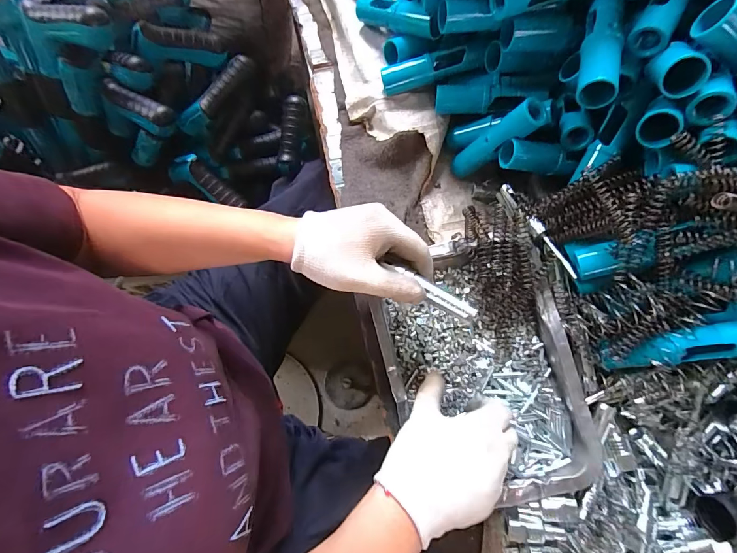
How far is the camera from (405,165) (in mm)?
447

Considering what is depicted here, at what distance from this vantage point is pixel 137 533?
0.223 metres

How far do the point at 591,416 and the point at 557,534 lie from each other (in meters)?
0.112

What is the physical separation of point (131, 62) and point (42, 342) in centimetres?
42.3

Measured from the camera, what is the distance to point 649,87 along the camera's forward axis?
31.6 cm

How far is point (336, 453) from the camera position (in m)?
0.542

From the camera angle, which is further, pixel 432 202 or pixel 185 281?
pixel 185 281

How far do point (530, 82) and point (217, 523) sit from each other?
50.9 centimetres

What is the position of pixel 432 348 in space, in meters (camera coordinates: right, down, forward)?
(0.068, 0.078, 0.389)

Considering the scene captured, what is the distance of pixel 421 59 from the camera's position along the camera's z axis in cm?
41.2

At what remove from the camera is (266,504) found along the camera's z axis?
426mm

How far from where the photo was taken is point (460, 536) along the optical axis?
0.351 m

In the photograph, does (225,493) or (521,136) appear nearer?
(225,493)

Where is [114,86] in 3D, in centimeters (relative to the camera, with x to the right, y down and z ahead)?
(-33.8, -25.3, 48.2)

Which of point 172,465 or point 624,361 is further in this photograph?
point 624,361

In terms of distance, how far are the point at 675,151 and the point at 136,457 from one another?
49.0 cm

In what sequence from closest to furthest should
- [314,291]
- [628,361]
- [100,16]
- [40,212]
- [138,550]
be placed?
[138,550] < [40,212] < [628,361] < [100,16] < [314,291]

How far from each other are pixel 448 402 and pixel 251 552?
27.4 cm

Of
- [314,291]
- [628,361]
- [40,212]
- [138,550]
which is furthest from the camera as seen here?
[314,291]

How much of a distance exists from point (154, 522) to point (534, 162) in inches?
17.19

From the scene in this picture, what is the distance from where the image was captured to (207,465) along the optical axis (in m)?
0.272

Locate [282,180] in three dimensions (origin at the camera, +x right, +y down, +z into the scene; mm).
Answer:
(-136, -153, 574)

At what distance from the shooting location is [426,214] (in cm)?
43.6
